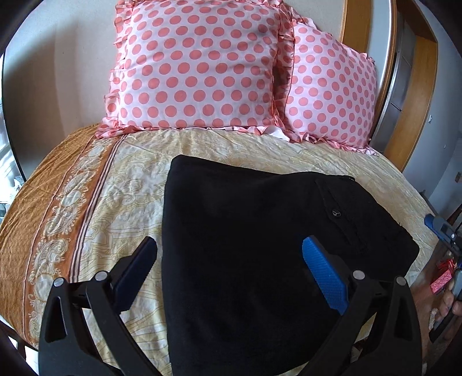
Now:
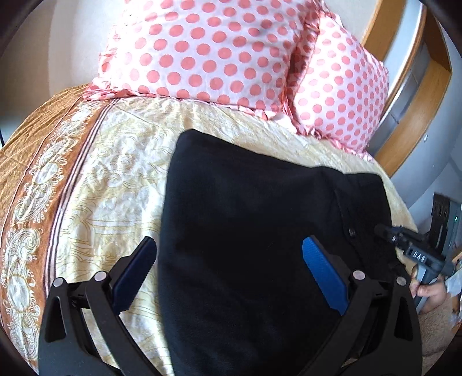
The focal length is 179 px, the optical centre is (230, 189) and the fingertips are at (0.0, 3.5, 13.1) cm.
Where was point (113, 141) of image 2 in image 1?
[125, 170]
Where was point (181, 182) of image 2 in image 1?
[176, 196]
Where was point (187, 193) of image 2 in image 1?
[182, 203]
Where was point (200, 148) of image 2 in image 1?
[188, 168]
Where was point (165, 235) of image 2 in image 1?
[165, 236]
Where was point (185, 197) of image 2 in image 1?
[180, 206]
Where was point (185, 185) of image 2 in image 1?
[179, 197]
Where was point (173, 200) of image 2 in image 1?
[170, 209]
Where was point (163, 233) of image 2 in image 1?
[163, 235]
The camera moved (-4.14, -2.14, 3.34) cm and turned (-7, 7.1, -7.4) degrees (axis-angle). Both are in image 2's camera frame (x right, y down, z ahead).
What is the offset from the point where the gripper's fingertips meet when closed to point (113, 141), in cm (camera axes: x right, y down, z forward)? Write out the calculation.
In image 1: (125, 170)
Lens distortion: too large to triangulate
Estimated depth ~ 19.9 cm
Right of the camera ~ -15.8 cm
Down from the camera ~ -6.5 cm
Offset = (right, down, depth) - fingertips = (-15.8, -6.5, 19.9) - (0.0, 3.5, 13.1) = (-15.8, -10.0, 6.8) cm
If I closed now, would that point be between the fingertips? no
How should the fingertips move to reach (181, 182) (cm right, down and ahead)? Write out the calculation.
In image 1: (176, 196)
Lens distortion: too large to triangulate
Estimated depth ~ 15.3 cm
Right of the camera = (x - centre x) * depth / focal length = (181 - 230) * 15.3 / 179 = -4.2 cm
Down from the camera = (y - centre y) * depth / focal length = (182 - 189) * 15.3 / 179 = -0.6 cm
Offset = (right, down, depth) - fingertips = (-4.2, -0.6, 15.3) - (0.0, 3.5, 13.1) = (-4.2, -4.1, 2.2) cm
If I closed now, would that point be between the fingertips? no
